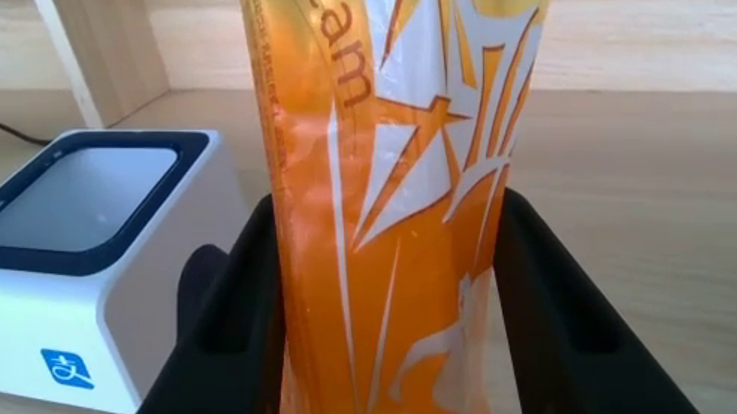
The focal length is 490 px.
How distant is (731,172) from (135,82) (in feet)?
1.614

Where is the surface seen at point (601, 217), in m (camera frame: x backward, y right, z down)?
(-0.270, 0.127, 0.006)

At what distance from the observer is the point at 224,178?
0.763ft

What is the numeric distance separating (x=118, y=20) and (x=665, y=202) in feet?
1.541

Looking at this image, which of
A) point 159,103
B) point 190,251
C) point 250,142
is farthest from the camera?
point 159,103

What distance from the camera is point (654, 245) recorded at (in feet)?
0.808

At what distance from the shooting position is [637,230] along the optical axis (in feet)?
0.845

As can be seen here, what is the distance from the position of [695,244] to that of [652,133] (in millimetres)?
124

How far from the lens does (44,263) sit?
0.172 metres

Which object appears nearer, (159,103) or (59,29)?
(59,29)

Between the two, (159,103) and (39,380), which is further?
(159,103)

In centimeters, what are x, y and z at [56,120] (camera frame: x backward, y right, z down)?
(-47.4, -30.8, -8.5)

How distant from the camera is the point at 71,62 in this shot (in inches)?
16.31

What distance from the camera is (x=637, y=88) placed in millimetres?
409

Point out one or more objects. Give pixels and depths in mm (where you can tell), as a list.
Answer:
- scanner [62, 286]: 162 mm
- bottle [389, 181]

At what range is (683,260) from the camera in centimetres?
23.6

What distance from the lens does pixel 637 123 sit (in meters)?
0.357

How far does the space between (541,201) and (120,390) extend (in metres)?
0.233
